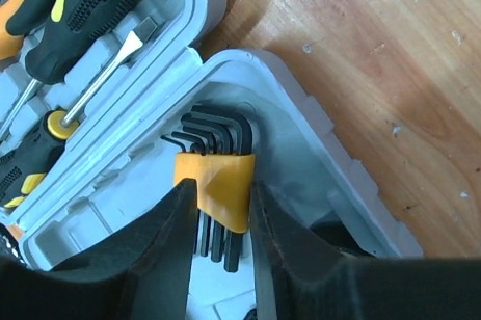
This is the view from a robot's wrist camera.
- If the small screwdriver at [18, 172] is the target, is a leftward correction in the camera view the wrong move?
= no
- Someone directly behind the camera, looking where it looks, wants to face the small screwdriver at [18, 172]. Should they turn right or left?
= left
